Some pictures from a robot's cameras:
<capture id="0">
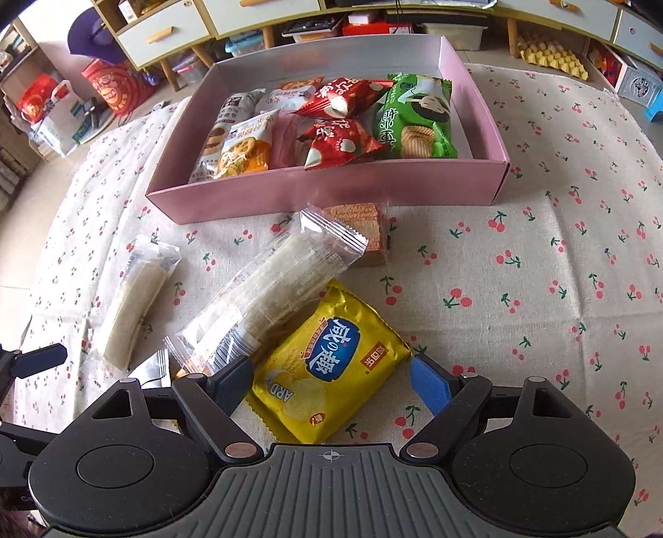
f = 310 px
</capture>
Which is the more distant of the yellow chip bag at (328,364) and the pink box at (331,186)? pink box
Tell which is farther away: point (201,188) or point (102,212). point (102,212)
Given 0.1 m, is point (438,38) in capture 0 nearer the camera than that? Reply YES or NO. NO.
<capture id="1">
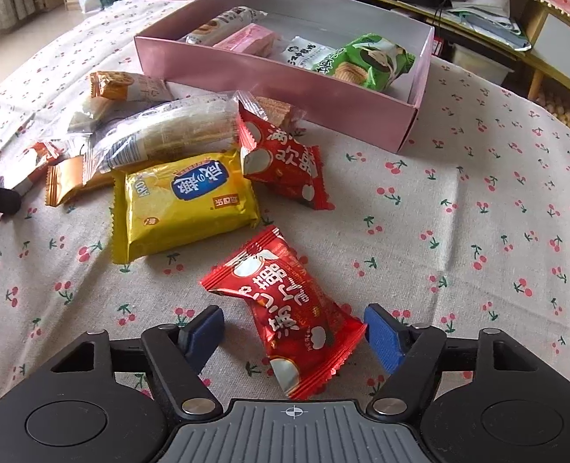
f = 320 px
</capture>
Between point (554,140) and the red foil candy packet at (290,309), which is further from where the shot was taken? point (554,140)
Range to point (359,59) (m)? 0.224
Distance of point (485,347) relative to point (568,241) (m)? 0.219
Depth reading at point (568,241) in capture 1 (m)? 0.194
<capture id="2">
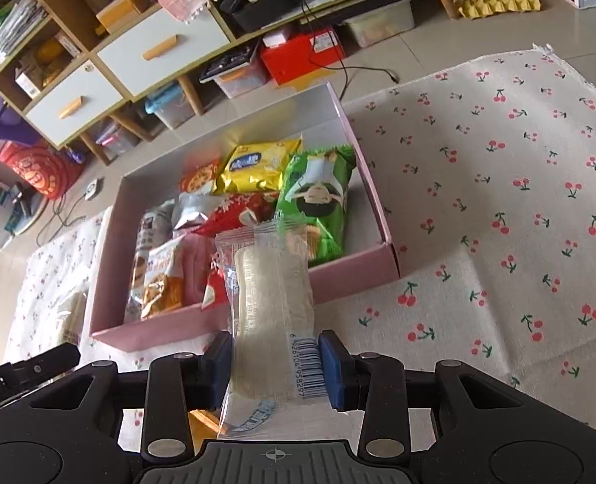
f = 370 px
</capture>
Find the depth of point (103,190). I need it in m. 1.186
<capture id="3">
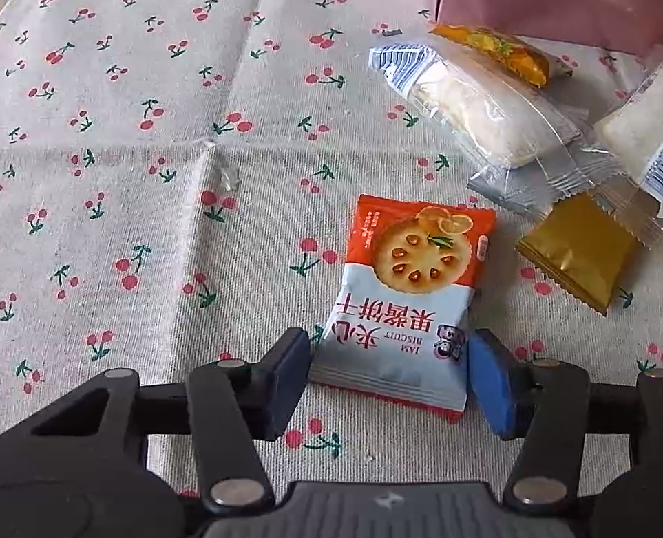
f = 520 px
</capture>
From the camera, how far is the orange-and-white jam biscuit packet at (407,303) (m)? 0.153
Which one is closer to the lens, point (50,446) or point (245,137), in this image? point (50,446)
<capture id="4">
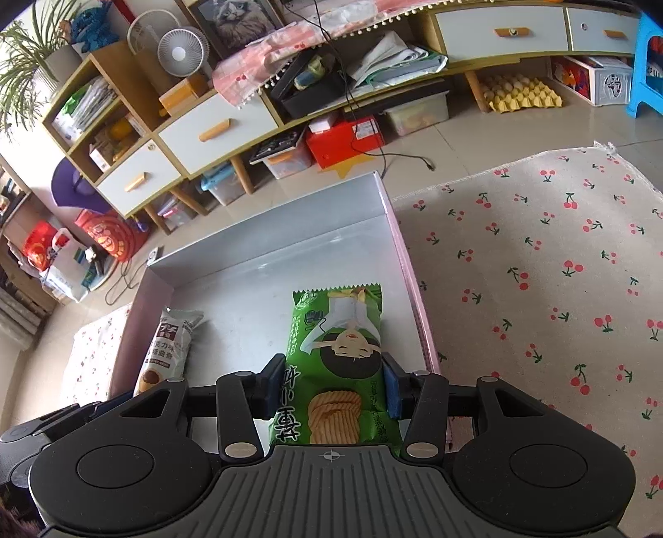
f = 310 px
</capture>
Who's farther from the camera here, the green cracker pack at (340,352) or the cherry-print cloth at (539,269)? cherry-print cloth
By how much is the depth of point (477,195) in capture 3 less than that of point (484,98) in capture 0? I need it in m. 0.046
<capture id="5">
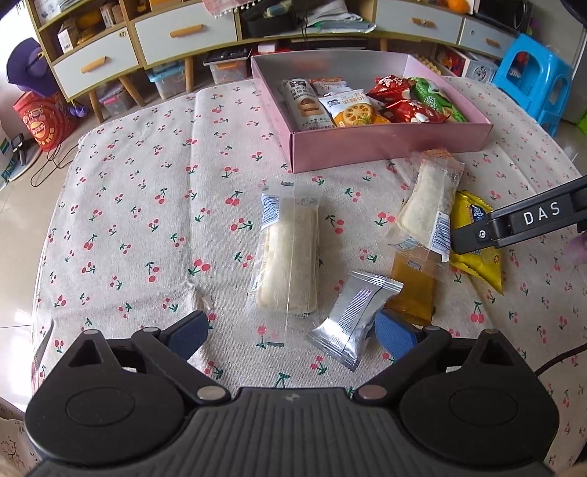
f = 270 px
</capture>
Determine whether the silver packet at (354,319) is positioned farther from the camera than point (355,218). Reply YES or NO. NO.
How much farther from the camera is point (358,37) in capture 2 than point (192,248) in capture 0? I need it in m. 0.747
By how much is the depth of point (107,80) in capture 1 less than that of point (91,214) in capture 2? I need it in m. 0.927
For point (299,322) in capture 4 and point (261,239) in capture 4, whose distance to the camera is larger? point (261,239) in capture 4
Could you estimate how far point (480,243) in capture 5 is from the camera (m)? 0.148
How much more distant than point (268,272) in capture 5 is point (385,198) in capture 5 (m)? 0.047
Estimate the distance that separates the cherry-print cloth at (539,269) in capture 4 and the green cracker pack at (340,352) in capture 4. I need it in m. 0.149
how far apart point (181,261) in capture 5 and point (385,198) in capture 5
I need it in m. 0.176
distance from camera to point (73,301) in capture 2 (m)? 0.382
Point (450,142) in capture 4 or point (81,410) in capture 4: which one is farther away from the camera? point (450,142) in capture 4
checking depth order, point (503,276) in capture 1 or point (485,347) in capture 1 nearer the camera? point (485,347) in capture 1
